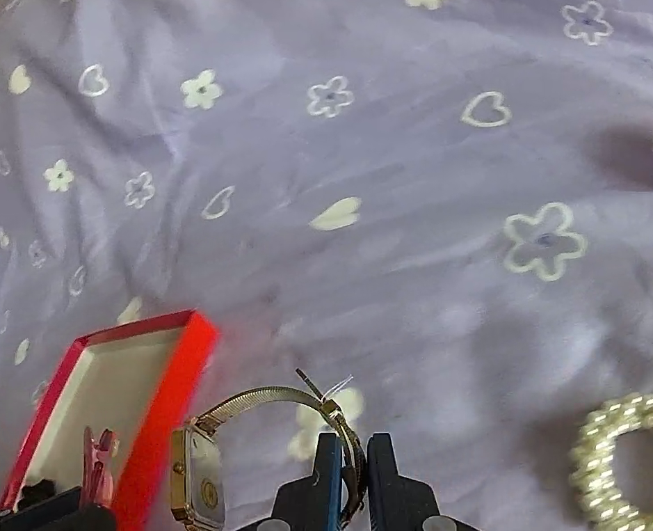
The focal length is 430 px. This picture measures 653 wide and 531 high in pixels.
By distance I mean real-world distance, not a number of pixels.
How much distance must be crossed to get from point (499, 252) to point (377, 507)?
0.161 m

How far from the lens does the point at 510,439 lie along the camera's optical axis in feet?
0.481

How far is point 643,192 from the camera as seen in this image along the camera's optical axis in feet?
0.595

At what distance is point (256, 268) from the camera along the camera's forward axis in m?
0.306

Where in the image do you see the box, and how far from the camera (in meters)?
(174, 401), 0.248 meters

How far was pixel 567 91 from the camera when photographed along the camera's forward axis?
26.8 centimetres

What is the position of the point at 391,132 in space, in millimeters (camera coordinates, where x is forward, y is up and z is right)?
(332, 108, 50)

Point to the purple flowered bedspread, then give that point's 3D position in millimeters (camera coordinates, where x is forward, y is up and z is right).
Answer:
(340, 170), at (331, 75, 10)

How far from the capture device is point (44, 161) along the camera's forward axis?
1.547ft

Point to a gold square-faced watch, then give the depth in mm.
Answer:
[200,484], 115 mm

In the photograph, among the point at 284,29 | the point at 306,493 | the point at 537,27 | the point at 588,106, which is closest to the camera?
the point at 306,493

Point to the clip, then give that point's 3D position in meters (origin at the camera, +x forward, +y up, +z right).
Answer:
(99, 459), at (0.150, -0.078, -0.099)

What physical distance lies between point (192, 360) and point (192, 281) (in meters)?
0.097

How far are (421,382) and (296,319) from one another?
9.4 cm

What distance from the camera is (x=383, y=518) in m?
0.075

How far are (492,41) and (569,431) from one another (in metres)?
0.323

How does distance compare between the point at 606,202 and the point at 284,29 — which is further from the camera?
the point at 284,29

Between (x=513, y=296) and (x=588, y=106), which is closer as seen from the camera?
(x=513, y=296)

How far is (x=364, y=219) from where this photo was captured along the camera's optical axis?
279 mm

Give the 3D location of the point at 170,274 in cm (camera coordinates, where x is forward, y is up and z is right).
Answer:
(38.3, -0.5, -14.6)

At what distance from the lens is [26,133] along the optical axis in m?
0.453

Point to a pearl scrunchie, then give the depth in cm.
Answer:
[647, 463], 10.9 cm
